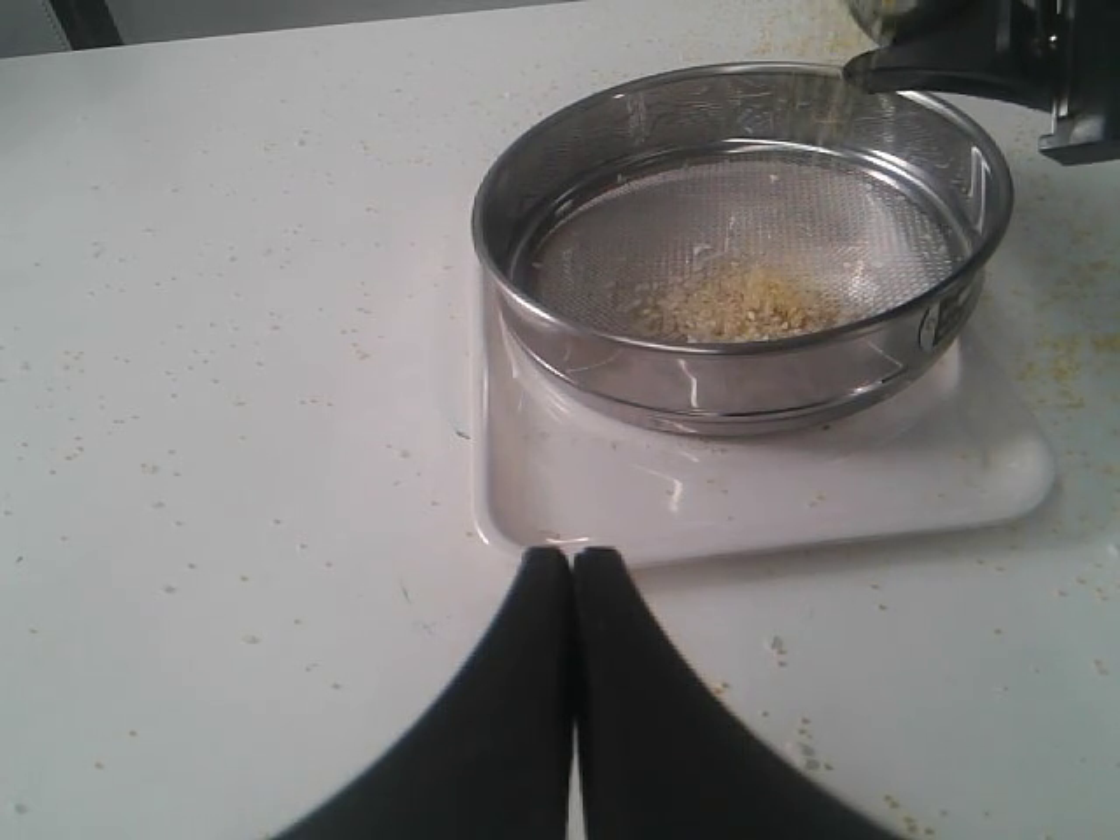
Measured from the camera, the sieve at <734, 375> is 280mm away.
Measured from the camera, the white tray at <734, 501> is 297mm away.
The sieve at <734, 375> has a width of 188mm.
